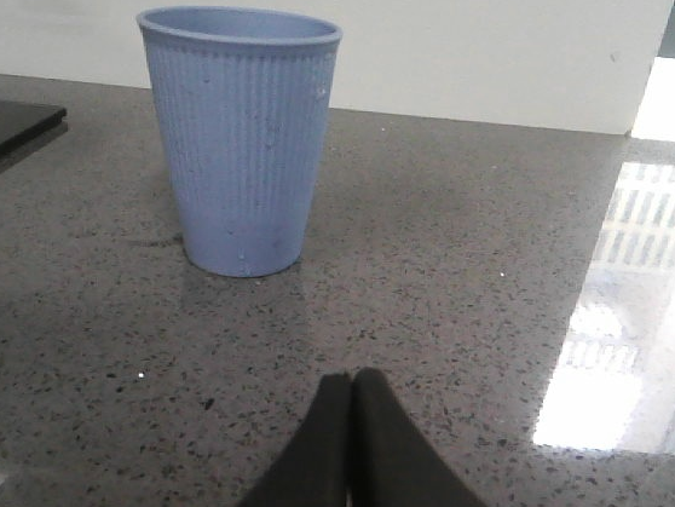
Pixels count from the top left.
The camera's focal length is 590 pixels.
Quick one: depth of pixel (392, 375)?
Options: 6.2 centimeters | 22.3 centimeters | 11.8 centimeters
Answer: 22.3 centimeters
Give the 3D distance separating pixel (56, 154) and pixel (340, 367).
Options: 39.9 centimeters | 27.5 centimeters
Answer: 27.5 centimeters
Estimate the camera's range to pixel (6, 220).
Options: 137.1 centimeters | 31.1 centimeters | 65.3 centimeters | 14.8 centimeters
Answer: 31.1 centimeters
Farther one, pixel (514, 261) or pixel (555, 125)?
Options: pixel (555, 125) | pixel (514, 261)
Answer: pixel (555, 125)
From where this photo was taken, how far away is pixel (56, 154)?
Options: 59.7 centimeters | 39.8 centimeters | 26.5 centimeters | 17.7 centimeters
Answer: 39.8 centimeters
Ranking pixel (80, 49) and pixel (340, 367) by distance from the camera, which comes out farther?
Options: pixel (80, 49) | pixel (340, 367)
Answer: pixel (80, 49)
